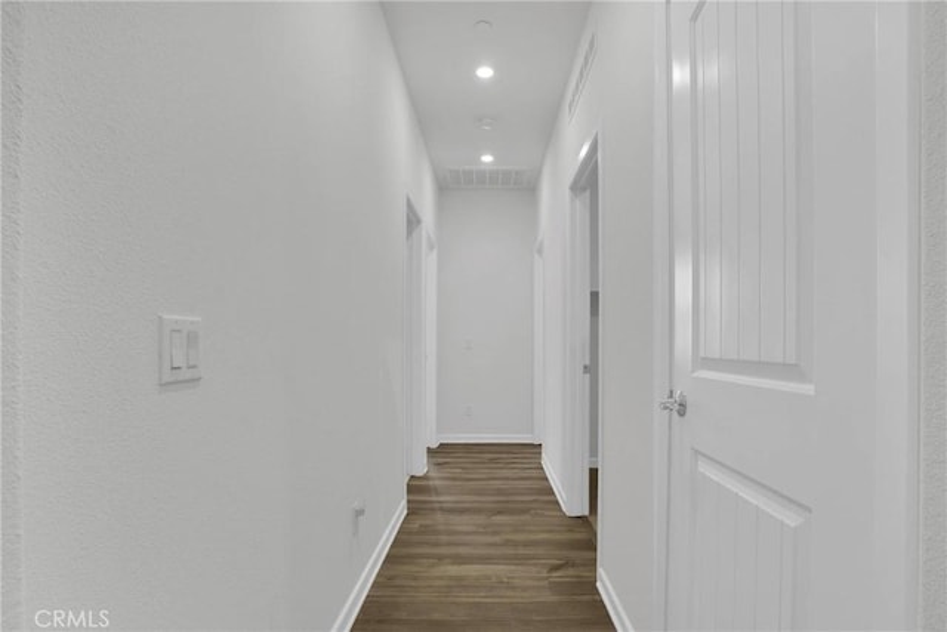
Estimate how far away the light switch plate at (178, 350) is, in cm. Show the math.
Edge pixels: (180, 316), (180, 383)
Real size ≈ 11.5 cm
Apparent size = 383 - 316 = 67 px
Focal length ≈ 510 px
Depth = focal length · real size / apparent size = 510 · 11.5 / 67 = 87.5 cm
